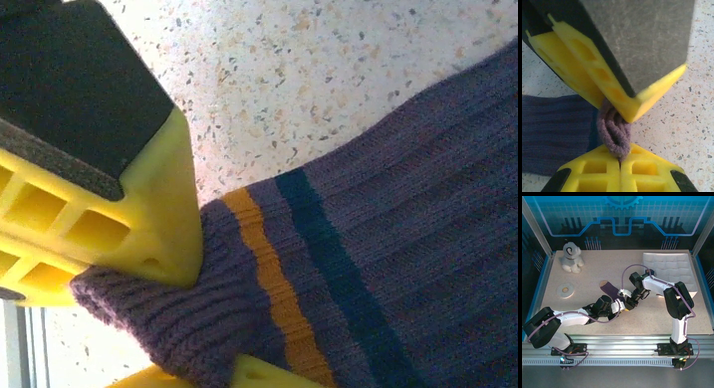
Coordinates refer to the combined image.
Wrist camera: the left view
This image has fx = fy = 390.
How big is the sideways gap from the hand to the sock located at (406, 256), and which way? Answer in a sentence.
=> Relative to the jaws, the side-to-side position of the sock located at (406, 256) is 51 millimetres right.
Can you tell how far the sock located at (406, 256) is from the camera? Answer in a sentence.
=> The range from the camera to the sock located at (406, 256) is 104 millimetres.
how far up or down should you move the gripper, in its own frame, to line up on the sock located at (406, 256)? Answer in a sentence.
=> To line the gripper up with the sock located at (406, 256) in its own frame, it must move 20 millimetres up.
